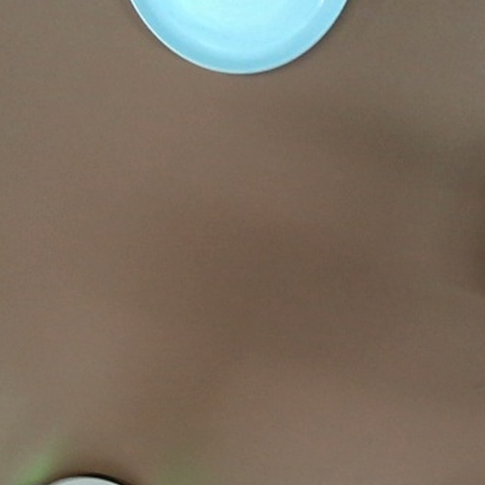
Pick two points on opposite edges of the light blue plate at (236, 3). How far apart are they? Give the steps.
Real span ≈ 15.6 cm
Edge pixels: (140, 16), (338, 16)
Span in pixels = 338 - 140 = 198 px
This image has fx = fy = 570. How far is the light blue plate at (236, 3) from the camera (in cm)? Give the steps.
Distance from the camera = focal length * real span / span in pixels = 570 * 15.6 / 198 = 44.9 cm
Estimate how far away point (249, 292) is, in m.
0.58
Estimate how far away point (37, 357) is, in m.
0.62
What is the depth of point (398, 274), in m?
0.58
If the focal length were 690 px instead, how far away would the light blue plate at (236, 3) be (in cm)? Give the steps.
Distance from the camera = focal length * real span / span in pixels = 690 * 15.6 / 198 = 54.4 cm
